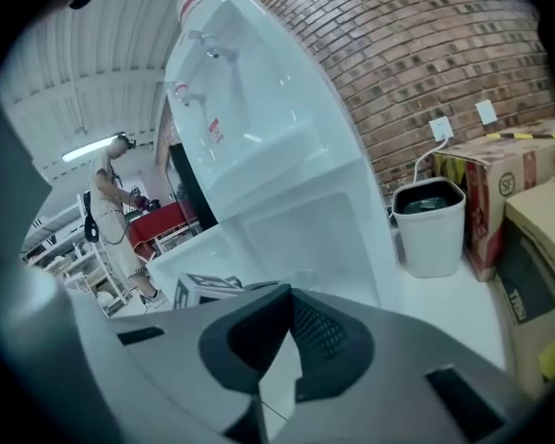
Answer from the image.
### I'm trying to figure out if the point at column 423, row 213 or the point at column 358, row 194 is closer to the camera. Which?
the point at column 358, row 194

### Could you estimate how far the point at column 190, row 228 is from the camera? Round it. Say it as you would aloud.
one hundred seventeen centimetres

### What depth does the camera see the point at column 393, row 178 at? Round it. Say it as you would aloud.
fifty centimetres

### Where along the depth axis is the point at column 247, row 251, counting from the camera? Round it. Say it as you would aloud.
thirty-three centimetres

